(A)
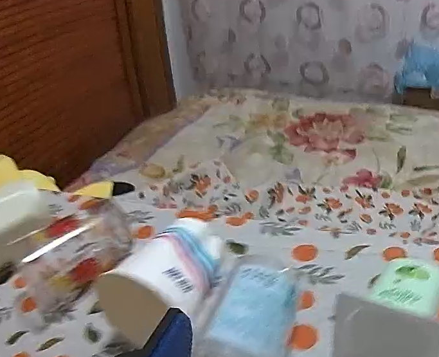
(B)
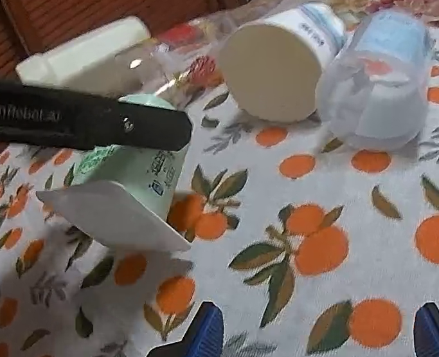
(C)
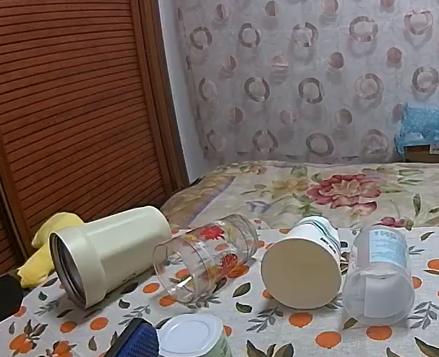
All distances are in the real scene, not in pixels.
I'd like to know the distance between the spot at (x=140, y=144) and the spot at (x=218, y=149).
1.17 m.
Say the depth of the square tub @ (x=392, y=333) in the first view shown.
0.18 m.
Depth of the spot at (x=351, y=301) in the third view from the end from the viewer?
0.19 m.
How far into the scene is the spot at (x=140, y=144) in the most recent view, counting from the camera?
1.46 m.
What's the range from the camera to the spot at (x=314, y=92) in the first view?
2.14 m.
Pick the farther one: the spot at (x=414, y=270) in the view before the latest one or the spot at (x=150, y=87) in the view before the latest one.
The spot at (x=150, y=87) in the view before the latest one.
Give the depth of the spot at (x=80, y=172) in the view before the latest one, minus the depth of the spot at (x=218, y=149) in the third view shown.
-2.41 m.
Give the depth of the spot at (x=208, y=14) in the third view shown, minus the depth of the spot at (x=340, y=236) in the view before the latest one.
2.16 m.
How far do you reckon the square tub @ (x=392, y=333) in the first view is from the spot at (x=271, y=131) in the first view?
1.09 m.
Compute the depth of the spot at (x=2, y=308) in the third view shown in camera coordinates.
0.15 m.
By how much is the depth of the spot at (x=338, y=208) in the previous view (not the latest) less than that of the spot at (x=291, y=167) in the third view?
1.44 m.
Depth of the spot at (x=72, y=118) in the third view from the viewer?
1.16 m.
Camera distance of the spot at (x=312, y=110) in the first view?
1.35 m.
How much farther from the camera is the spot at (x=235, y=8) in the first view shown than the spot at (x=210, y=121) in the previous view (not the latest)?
1.83 m.
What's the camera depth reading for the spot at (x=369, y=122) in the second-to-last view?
0.20 m.
